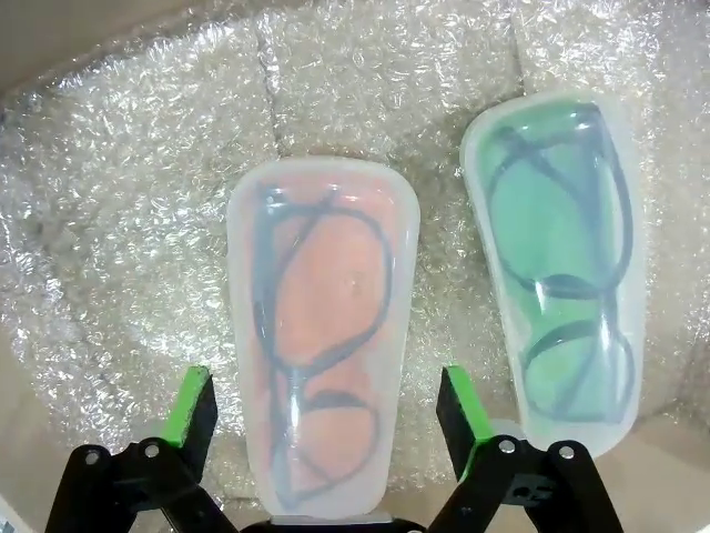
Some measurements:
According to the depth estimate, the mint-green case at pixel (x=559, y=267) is 13.2 cm from the camera.
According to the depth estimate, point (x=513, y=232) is 13.0 cm from the camera.
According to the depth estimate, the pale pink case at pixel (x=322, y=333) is 15.5 cm from the camera.
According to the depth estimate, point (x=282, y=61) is 12.3 cm from the camera.
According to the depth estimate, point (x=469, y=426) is 10.3 cm from the camera.
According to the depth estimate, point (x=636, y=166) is 13.7 cm from the camera.
